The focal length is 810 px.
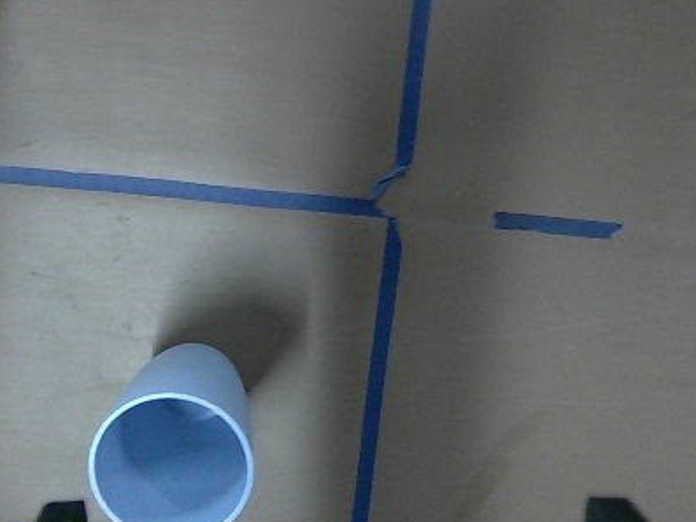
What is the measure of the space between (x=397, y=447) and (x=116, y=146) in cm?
24.7

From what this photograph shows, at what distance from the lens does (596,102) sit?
18.15 inches

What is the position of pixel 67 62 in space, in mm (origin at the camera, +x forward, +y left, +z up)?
(431, 154, 110)

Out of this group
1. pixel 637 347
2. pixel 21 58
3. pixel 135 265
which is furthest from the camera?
pixel 637 347

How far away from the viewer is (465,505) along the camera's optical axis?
0.521 metres

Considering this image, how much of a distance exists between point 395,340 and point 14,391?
230 mm

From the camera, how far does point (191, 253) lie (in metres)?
0.466

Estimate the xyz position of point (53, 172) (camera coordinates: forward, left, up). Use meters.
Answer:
(0.447, 0.167, 0.050)

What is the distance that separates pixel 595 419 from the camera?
1.680 feet

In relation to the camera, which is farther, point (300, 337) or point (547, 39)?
point (300, 337)

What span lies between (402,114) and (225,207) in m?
0.113

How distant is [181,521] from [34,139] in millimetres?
222

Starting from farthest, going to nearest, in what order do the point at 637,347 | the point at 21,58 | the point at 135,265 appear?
1. the point at 637,347
2. the point at 135,265
3. the point at 21,58

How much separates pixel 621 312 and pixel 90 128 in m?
0.326

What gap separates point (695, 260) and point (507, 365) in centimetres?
12.4

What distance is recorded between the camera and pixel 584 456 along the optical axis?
51.8 cm

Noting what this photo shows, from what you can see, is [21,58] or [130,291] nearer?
[21,58]

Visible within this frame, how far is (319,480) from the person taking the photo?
51.0cm

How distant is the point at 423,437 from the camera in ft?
1.665

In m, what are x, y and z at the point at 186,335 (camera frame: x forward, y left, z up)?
(0.479, 0.096, -0.044)

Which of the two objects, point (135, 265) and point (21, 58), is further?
point (135, 265)

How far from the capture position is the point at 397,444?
1.664 ft

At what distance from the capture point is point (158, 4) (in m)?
0.427
